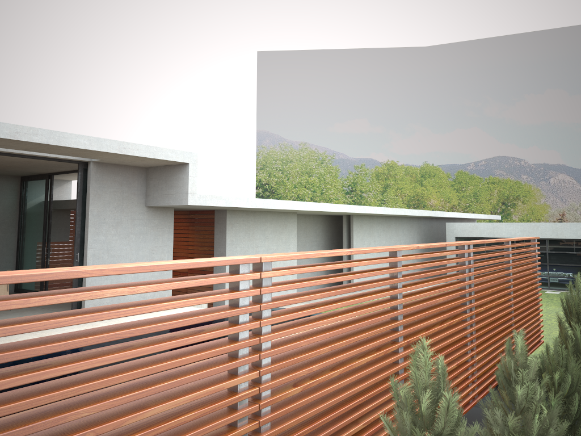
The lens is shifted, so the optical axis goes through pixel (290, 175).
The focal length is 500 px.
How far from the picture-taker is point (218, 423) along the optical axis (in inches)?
94.8

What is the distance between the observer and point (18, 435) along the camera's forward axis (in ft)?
5.52

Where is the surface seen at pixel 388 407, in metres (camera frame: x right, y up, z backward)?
(0.74, -1.76, -3.81)

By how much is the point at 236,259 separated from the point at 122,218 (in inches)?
371

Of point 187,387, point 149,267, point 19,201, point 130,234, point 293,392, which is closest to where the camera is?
point 149,267

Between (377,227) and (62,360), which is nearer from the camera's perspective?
(62,360)

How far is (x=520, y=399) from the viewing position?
3808mm

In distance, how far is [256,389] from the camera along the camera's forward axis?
264cm

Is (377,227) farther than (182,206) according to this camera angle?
Yes

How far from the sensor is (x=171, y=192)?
11.3 m

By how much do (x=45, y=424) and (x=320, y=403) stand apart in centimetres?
183

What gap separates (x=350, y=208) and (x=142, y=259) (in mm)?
7323

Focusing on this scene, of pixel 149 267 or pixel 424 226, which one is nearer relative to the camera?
pixel 149 267

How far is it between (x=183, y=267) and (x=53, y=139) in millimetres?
7324

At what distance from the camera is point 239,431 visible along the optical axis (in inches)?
99.1

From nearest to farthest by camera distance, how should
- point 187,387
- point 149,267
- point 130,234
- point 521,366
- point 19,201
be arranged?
point 149,267 < point 187,387 < point 521,366 < point 130,234 < point 19,201

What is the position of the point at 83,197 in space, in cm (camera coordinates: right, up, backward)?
(-447, -46, -1084)

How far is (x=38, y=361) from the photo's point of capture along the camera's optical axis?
188 centimetres

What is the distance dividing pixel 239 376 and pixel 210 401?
196mm

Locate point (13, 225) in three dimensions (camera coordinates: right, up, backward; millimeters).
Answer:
(-7758, -1376, -14034)

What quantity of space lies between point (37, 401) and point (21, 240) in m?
14.0

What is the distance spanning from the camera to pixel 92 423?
76.6 inches

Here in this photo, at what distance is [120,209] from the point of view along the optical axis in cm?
1129
